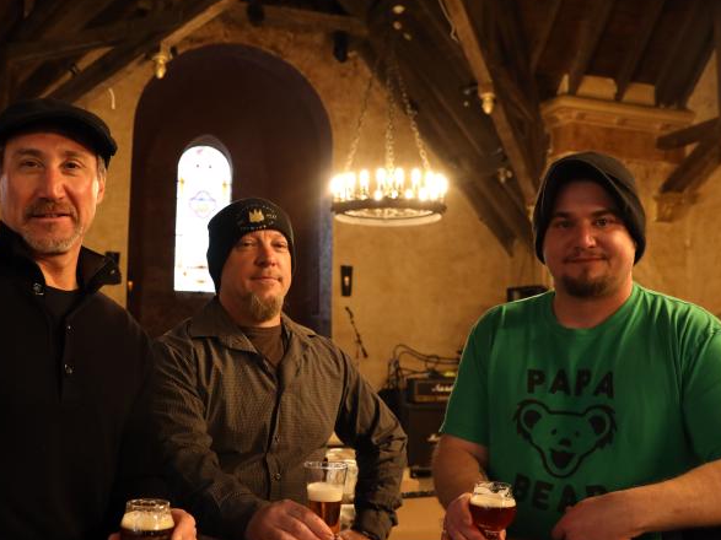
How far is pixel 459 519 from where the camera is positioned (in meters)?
1.57

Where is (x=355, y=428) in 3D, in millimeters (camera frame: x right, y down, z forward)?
(-18, 512, 2501)

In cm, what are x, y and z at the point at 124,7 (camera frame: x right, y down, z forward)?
(-229, -254, 744)

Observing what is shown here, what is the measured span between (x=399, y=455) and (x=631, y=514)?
3.60 ft

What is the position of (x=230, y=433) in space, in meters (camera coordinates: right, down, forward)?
(-0.37, 0.46, 2.16)

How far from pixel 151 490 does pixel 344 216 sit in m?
4.73

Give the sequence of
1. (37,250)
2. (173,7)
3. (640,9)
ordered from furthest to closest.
(640,9)
(173,7)
(37,250)

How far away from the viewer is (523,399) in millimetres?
1827

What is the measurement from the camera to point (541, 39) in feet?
24.6

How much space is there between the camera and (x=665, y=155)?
27.9ft

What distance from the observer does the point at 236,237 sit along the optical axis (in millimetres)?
2341

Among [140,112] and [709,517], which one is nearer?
[709,517]

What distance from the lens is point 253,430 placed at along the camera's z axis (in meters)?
2.18

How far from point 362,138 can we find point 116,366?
7822 millimetres

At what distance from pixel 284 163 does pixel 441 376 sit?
362cm

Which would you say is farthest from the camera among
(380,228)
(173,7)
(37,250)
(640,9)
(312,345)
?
(380,228)

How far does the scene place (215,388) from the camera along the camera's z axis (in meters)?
2.16

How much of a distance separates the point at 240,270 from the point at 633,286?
1084mm

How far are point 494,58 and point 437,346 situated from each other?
3638 millimetres

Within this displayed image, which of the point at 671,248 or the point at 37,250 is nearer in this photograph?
the point at 37,250

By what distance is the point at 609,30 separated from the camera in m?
7.86

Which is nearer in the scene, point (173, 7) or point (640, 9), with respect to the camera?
point (173, 7)

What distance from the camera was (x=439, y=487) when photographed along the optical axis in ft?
6.10
